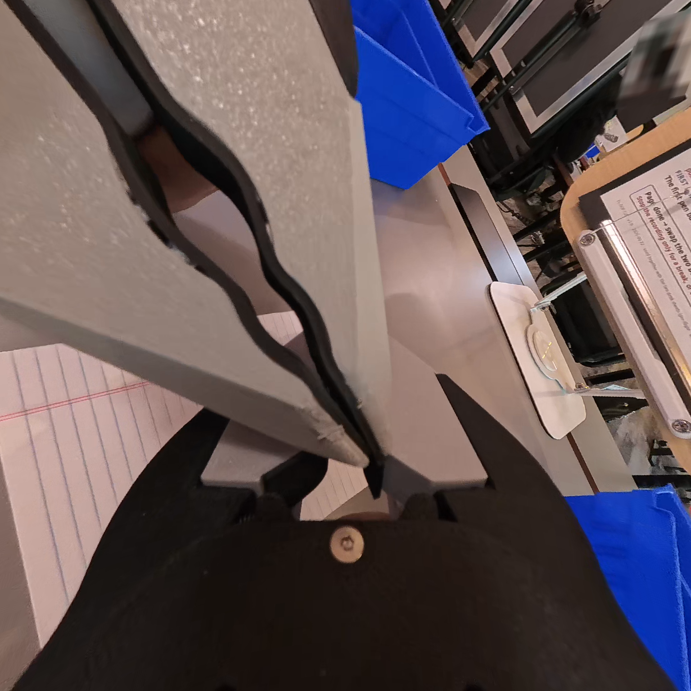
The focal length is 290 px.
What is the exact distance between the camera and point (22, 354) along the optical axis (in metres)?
0.121

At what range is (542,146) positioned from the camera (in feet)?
5.227

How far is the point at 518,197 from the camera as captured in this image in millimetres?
3489

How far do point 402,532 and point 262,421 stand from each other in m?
0.032

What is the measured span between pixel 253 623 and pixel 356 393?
36 millimetres

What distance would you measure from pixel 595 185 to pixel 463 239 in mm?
148

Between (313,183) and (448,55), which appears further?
(448,55)

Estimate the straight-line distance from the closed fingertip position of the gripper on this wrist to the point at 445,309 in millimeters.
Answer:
208

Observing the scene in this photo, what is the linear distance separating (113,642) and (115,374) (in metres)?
0.126

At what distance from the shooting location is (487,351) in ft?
1.150

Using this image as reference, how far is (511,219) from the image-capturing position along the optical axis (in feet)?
10.443

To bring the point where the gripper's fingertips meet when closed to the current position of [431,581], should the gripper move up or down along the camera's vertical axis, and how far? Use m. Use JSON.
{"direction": "down", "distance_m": 0.051}

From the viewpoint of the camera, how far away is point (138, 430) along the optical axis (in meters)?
0.134

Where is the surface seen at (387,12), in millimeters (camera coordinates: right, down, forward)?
(50, -395, 344)

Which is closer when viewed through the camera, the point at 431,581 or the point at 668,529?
the point at 431,581

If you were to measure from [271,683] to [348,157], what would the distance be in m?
0.073

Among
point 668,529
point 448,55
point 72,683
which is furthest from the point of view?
point 448,55

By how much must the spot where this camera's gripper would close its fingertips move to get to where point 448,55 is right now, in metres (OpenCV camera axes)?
(0.112, -0.301, 0.163)

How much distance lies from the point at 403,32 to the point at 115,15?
1.536 feet

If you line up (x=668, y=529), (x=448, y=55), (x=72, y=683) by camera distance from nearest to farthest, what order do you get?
(x=72, y=683) → (x=668, y=529) → (x=448, y=55)

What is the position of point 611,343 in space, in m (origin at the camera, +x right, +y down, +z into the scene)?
(1.446, -0.013, 1.575)

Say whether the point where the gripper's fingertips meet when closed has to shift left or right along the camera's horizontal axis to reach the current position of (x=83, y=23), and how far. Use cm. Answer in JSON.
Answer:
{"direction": "left", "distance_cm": 4.3}

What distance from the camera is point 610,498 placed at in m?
0.257

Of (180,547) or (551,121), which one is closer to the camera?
(180,547)

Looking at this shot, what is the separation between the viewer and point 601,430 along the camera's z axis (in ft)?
1.567

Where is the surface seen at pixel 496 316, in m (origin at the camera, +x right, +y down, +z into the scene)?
(0.206, -0.040, 0.397)

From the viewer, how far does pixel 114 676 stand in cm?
3.7
